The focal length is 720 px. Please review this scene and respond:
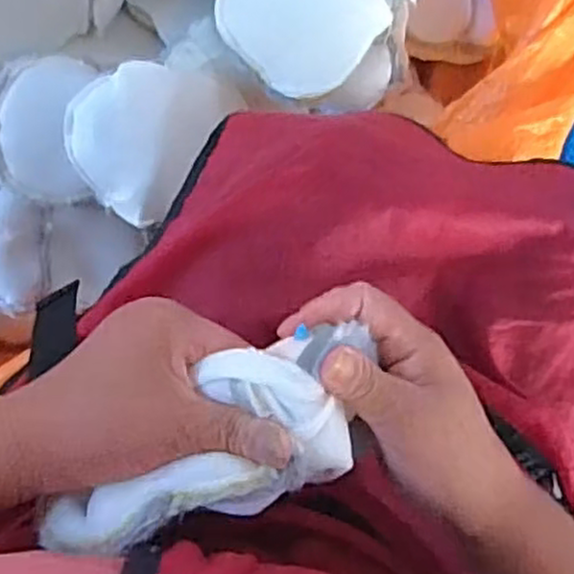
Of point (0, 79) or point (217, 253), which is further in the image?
point (0, 79)

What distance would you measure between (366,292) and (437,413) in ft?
0.209

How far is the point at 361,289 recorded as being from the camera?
352 mm

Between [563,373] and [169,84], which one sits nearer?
[563,373]

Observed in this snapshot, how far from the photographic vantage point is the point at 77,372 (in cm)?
32.0

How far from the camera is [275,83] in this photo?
2.143 feet

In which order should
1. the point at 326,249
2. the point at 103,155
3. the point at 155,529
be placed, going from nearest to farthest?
the point at 155,529 < the point at 326,249 < the point at 103,155

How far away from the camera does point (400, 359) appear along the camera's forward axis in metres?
0.347

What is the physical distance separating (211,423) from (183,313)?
0.173ft

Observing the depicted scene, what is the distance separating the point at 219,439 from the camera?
322 millimetres

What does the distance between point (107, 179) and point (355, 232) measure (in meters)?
0.277

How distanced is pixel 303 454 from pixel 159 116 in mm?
386

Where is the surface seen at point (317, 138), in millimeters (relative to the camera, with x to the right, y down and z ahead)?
(20, -98, 462)

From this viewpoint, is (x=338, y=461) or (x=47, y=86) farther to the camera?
(x=47, y=86)

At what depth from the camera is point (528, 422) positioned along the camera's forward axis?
438mm

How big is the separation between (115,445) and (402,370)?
0.134m

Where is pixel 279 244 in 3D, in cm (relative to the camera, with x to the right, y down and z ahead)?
(-0.4, -2.7, 43.9)

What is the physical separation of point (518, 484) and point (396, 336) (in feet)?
0.285

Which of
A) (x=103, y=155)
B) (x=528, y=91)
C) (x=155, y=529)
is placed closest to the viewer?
(x=155, y=529)

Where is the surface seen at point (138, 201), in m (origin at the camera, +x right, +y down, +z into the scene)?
(-0.131, -0.076, 0.626)

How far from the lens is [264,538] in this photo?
0.365 m

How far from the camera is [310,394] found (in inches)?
12.72

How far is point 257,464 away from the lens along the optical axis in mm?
322
